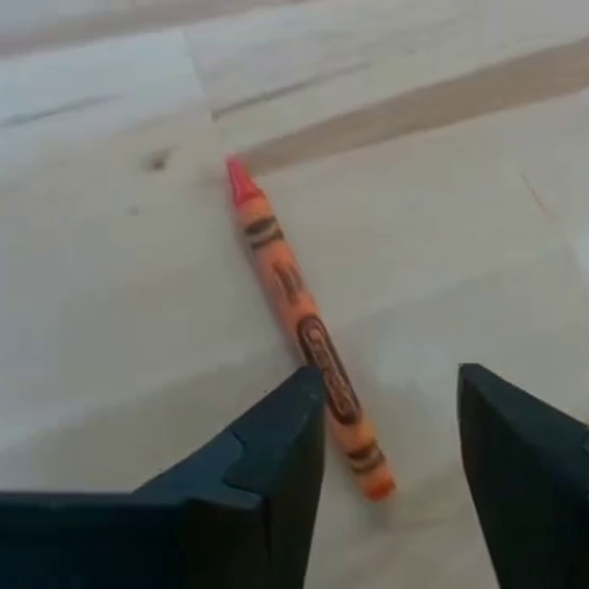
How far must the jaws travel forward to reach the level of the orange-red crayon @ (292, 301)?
2.9 cm.

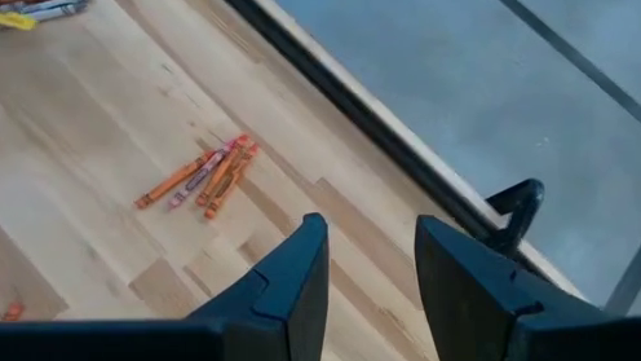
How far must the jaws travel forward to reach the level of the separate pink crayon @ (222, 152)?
31.1 cm.

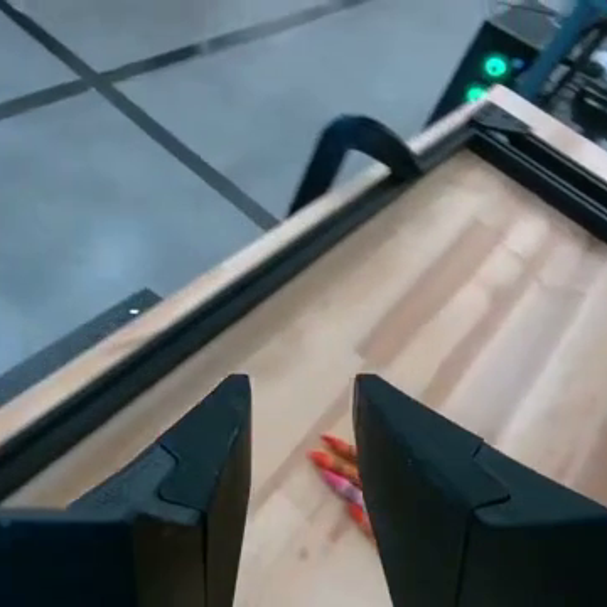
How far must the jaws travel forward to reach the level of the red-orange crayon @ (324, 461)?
18.3 cm.

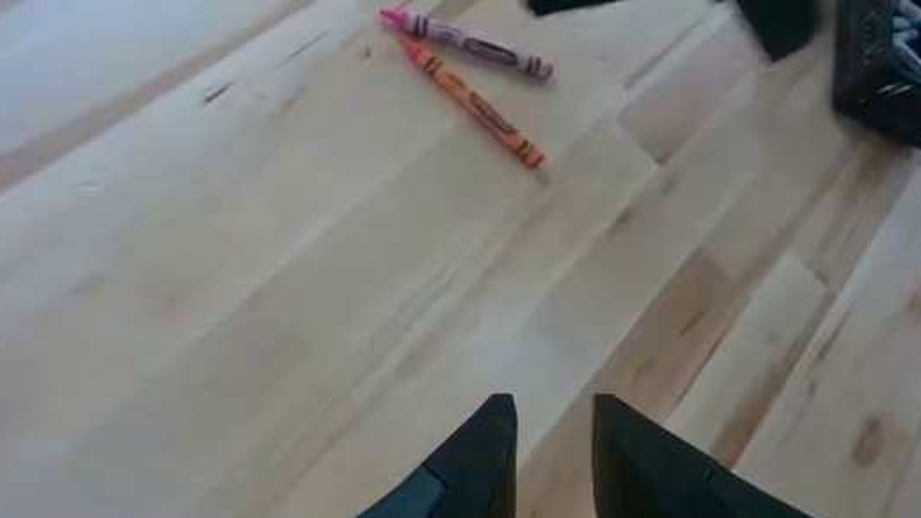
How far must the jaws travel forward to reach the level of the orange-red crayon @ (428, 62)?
21.6 cm.

